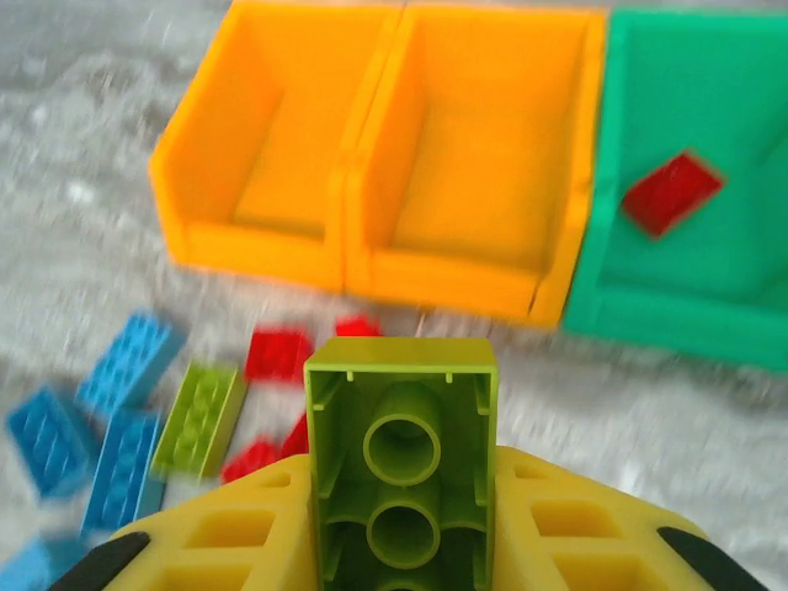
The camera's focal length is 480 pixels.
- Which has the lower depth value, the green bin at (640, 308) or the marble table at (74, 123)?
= green bin
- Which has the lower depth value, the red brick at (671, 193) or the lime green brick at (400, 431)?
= lime green brick
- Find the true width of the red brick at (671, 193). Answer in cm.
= 3.3
